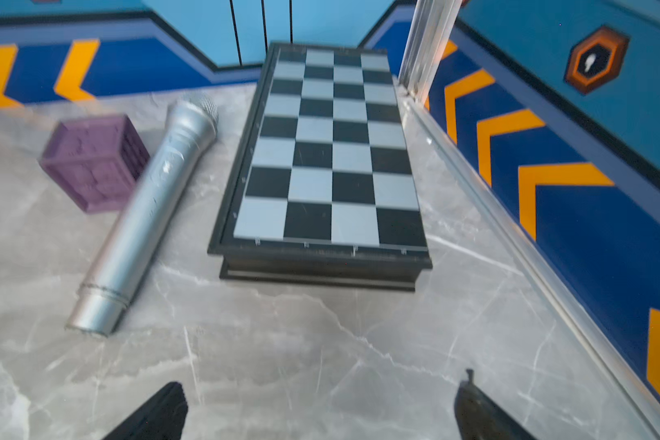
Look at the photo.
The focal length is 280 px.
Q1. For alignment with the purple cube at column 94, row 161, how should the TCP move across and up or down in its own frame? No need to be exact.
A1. Left by 18cm, then up by 4cm.

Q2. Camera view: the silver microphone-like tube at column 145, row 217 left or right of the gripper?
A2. Left.

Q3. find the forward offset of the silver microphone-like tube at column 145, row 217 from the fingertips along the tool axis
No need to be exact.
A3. ~14cm.

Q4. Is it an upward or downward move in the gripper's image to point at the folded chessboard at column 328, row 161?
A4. Up.

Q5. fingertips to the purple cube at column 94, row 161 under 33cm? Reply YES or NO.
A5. YES.

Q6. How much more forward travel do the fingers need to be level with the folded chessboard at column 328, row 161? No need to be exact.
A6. ~18cm.

